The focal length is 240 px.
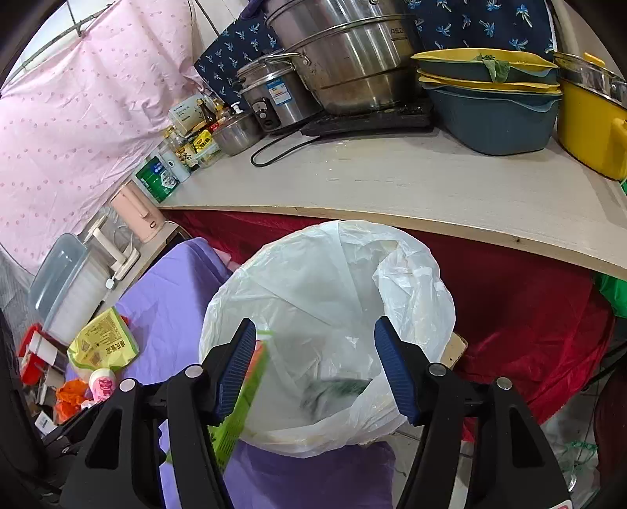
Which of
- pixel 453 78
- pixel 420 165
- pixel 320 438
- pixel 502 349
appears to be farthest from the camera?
pixel 502 349

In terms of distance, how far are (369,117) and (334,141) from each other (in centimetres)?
10.5

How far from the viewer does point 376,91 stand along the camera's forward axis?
34.5 cm

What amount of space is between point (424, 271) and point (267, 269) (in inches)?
8.25

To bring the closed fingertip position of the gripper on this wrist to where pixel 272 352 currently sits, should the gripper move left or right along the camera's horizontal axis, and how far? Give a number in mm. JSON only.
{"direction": "left", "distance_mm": 65}

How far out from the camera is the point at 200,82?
90.4 centimetres

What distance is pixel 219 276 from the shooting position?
0.54m

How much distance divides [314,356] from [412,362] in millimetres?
355

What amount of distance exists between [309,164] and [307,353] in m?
0.34

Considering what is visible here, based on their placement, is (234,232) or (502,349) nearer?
(502,349)

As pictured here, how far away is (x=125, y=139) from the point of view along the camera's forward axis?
727 mm

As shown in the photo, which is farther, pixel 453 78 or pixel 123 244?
pixel 123 244

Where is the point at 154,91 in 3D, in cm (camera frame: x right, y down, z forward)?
(-76.7, -82.2, 74.8)

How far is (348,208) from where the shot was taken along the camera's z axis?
0.927ft

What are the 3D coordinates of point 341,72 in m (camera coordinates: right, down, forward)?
(0.045, -0.329, 0.322)

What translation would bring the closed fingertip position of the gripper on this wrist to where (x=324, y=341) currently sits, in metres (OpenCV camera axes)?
(0.016, 0.105, 0.299)

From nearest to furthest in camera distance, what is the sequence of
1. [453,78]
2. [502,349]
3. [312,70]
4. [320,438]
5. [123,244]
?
[320,438] → [453,78] → [312,70] → [502,349] → [123,244]

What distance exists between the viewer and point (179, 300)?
1.250ft

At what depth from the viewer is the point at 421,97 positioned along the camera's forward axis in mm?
348

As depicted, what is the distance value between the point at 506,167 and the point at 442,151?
100 millimetres

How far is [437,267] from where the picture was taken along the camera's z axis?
19.0 centimetres

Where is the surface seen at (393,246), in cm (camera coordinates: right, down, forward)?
(7.3, -1.6, 22.2)

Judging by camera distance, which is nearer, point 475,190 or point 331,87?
point 475,190

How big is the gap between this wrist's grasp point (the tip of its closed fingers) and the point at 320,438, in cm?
8.5

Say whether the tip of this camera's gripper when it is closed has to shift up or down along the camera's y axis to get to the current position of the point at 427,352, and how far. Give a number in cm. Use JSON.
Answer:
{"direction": "down", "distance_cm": 2.6}

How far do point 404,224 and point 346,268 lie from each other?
0.10 m

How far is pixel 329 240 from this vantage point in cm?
30.1
